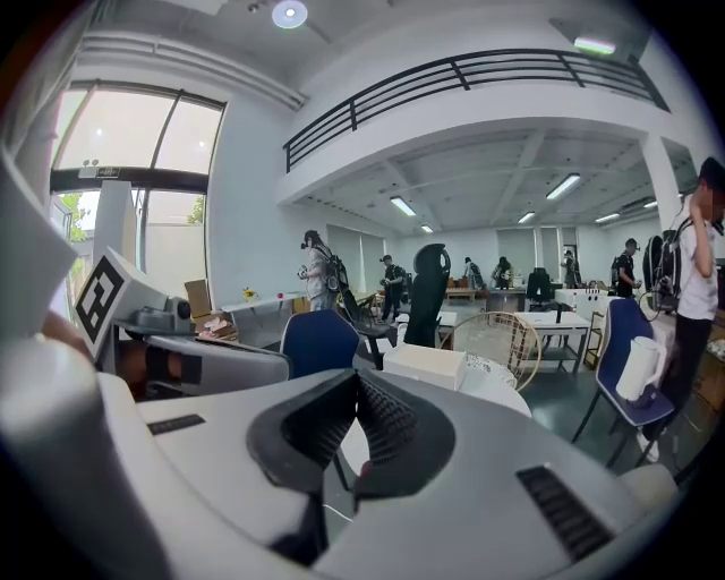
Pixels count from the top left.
Q1. Is the distance from the camera to the surface at x=511, y=214 greater than the distance to the box at pixel x=426, y=365? True or false?
A1. True.

Q2. Quick check: how far is the surface at x=364, y=441 from the surface at x=334, y=236? (in metres)
A2. 4.26

Q3. Which one is closer to the lens, the surface at x=321, y=207 or the surface at x=477, y=293, in this image?
A3. surface at x=321, y=207

